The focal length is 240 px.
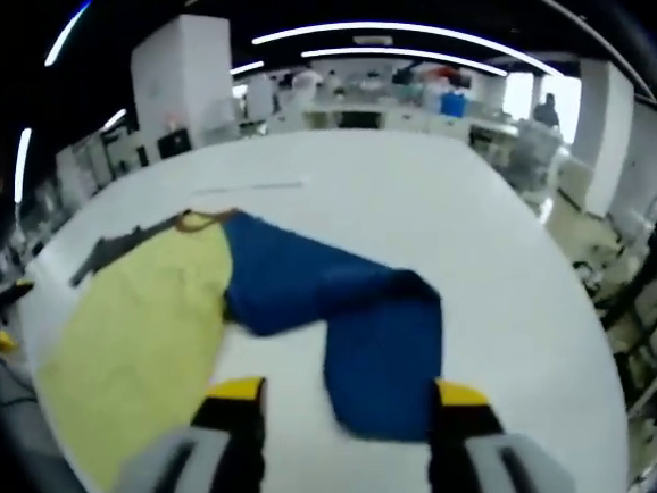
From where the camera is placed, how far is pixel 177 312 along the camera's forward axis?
212 millimetres

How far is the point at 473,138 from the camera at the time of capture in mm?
2382

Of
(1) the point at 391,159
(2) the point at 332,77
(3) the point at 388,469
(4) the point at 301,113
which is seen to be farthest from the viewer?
(2) the point at 332,77

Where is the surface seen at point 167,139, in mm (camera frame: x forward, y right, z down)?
(2069, -1830, -1267)

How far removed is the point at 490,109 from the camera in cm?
334.9

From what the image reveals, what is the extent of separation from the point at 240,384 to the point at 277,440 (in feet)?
0.24

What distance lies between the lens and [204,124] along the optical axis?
2.34 m

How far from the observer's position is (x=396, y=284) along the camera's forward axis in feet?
0.66

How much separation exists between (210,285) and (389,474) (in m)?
0.24

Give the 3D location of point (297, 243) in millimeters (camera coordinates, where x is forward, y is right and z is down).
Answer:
(286, -38, -4)

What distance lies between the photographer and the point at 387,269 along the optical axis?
0.761ft

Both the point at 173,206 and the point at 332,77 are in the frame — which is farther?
the point at 332,77

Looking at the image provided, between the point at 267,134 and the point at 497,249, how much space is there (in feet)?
8.01

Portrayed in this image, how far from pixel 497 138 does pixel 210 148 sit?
302.7 centimetres

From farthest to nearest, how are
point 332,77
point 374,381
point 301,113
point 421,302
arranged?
1. point 332,77
2. point 301,113
3. point 421,302
4. point 374,381

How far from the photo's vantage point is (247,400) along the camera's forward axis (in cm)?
7.6

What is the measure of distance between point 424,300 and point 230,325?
181mm

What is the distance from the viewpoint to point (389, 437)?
114 millimetres

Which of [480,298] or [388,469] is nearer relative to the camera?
[388,469]

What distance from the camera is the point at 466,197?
373 millimetres

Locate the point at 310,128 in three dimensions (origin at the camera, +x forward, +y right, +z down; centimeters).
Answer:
(231.7, -19.9, -125.3)

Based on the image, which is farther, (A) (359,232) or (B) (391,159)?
(B) (391,159)

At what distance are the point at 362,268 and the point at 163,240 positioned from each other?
0.34 meters
